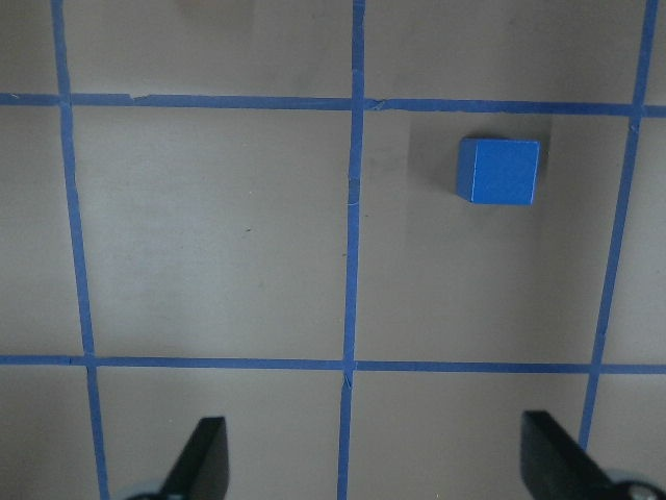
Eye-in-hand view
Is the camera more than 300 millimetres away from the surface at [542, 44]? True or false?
True
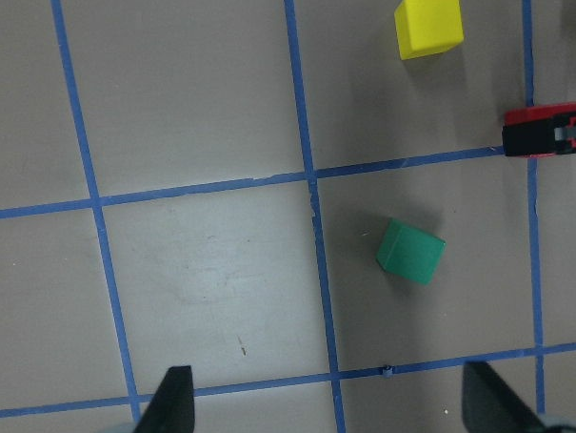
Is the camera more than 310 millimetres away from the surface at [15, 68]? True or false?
True
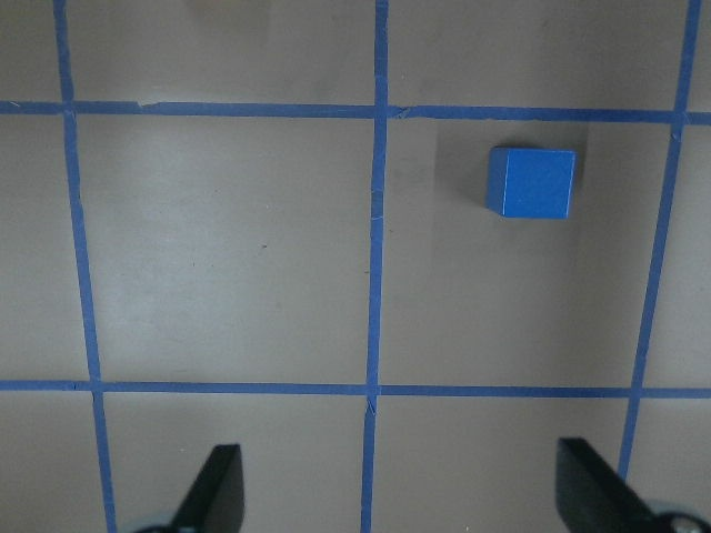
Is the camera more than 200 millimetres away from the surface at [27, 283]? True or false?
True
